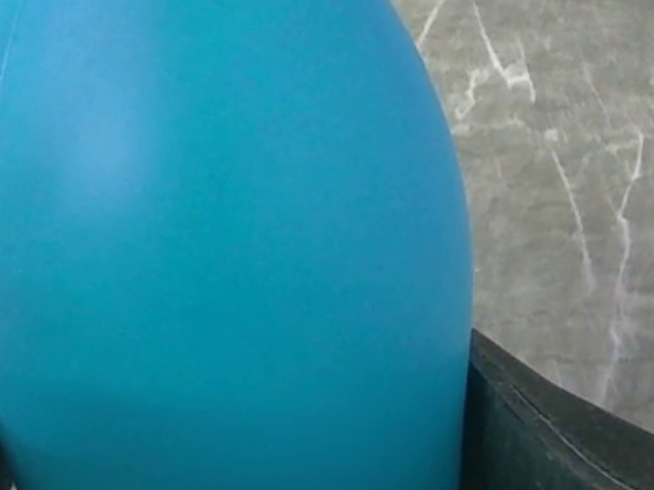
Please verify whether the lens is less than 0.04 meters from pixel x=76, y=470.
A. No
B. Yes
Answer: A
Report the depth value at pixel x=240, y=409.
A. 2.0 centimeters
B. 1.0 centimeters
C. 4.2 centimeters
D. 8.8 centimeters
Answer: D
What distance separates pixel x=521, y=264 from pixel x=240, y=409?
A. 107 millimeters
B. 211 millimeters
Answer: B
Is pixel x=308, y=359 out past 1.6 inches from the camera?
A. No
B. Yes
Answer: B
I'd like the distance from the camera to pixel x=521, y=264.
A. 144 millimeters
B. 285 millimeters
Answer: B
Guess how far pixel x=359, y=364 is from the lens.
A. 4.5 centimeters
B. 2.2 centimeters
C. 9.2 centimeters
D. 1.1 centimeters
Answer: C
